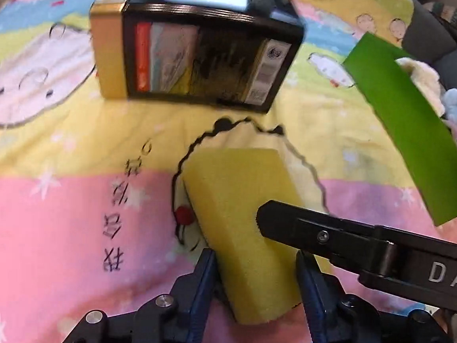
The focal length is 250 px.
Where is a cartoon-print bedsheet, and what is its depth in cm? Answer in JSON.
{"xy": [66, 218], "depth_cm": 11.9}
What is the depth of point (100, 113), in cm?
15.9
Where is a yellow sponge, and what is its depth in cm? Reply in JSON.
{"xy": [228, 183], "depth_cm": 11.8}
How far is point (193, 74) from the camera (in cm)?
15.6
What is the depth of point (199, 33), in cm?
12.6
